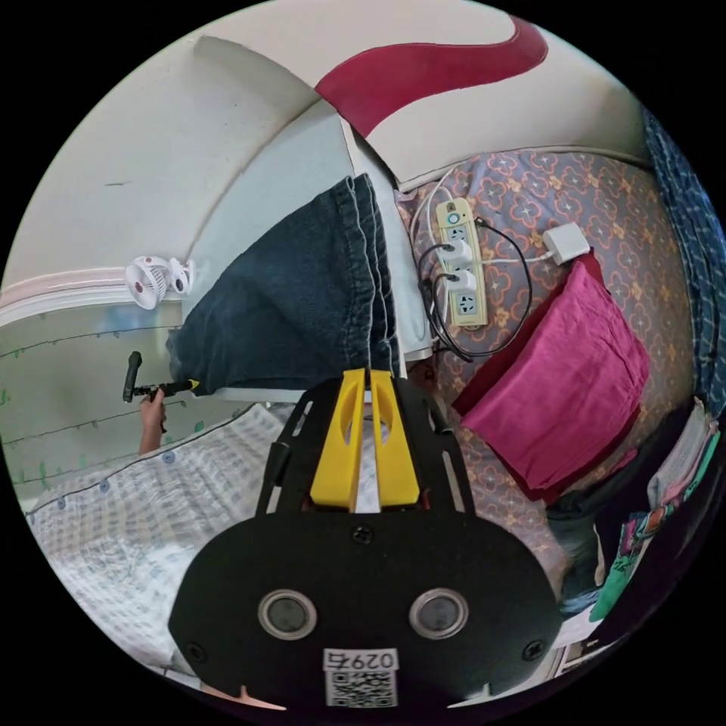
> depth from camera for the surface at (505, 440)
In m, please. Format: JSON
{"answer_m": 0.391}
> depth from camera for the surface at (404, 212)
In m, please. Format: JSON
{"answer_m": 0.472}
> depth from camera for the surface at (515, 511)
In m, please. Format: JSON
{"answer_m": 0.413}
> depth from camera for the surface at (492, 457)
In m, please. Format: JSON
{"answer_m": 0.460}
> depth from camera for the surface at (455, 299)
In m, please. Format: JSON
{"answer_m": 0.423}
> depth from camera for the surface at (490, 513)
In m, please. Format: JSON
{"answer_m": 0.468}
